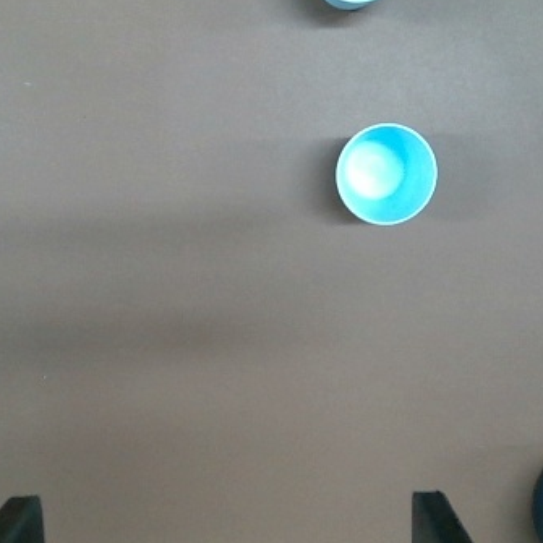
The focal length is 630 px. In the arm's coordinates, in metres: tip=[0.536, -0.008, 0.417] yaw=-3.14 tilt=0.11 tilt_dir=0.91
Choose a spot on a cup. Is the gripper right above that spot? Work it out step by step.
Cup: at (388, 164)
Where the gripper would land: (286, 246)
Gap right in the image ≈ 0.089 m
Gap up in the image ≈ 0.074 m
Image right, in the arm's axes = (cos(yaw), sin(yaw)) = (cos(-3.14), sin(-3.14)) = (-1.000, -0.002)
Image up, in the arm's axes = (-sin(yaw), cos(yaw)) = (0.002, -1.000)
Move = gap right · image right + gap up · image up = 0.089 · (-1.000, -0.002) + 0.074 · (0.002, -1.000) = (-0.089, -0.074) m
New position = tip + move = (0.536, -0.008) + (-0.089, -0.074) = (0.447, -0.082) m
Length of the move = √((-0.089)² + (-0.074)²) = 0.116 m
Lined up (within 0.02 m)? 0.116 ≥ 0.02, so no
